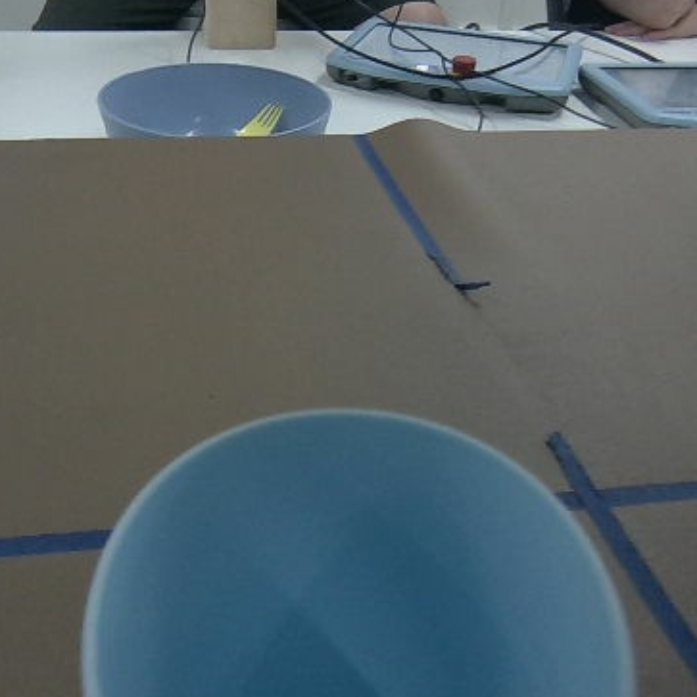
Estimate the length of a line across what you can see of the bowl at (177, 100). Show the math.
Real span ≈ 19.5 cm
Edge pixels: (98, 101), (329, 98)
Span in pixels = √((329 − 98)² + (101 − 98)²) = 231 px
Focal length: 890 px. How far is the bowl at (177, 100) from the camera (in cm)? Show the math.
Depth = focal length × real span ÷ span in pixels = 890 × 19.5 ÷ 231 = 75.1 cm
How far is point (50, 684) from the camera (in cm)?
27.6
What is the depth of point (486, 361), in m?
0.43
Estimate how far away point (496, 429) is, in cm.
38.9
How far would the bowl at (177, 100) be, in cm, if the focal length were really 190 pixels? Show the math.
Depth = focal length × real span ÷ span in pixels = 190 × 19.5 ÷ 231 = 16.0 cm
